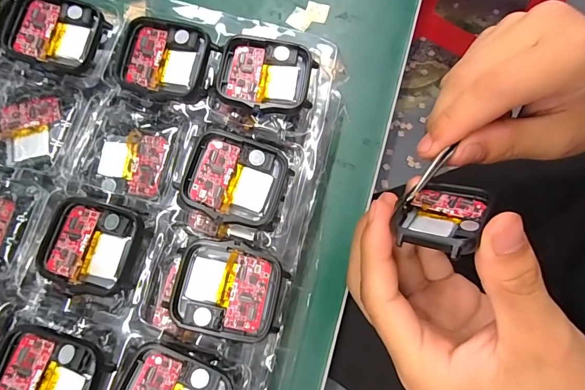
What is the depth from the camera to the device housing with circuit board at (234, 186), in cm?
17.5
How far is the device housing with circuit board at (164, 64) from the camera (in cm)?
19.0
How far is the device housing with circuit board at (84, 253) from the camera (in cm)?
17.2
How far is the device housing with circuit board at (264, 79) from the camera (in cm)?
18.9
